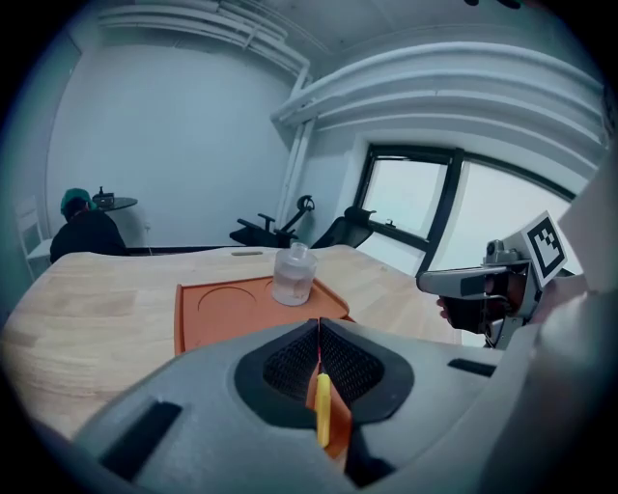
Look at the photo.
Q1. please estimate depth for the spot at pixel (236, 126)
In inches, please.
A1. Around 52.5 in.

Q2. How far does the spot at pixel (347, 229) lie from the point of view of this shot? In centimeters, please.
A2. Around 125.4 cm.

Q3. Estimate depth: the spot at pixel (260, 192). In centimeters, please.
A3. Around 187.7 cm.

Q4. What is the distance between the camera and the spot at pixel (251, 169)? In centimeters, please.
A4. Around 167.5 cm.

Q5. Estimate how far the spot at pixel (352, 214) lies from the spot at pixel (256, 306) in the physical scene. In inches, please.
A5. Around 48.4 in.

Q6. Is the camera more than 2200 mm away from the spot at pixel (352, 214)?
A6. No.

